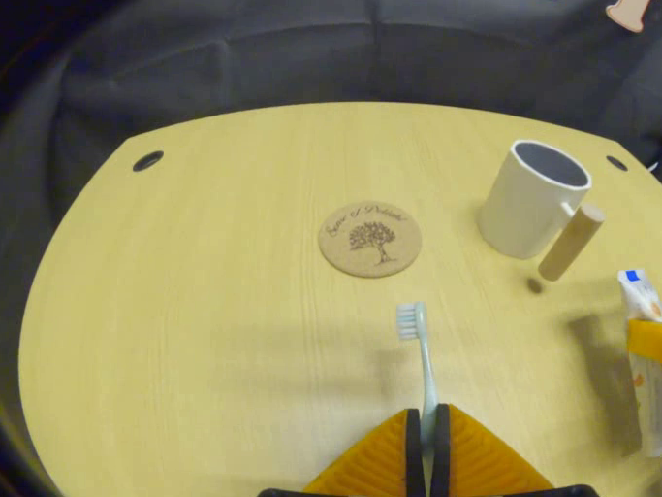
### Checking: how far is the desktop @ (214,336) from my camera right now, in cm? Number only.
26

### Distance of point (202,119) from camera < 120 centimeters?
Yes.

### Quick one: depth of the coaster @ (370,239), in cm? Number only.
32

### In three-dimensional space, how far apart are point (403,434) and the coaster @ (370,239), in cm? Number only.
23

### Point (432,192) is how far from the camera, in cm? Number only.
37

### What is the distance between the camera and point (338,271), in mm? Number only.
296

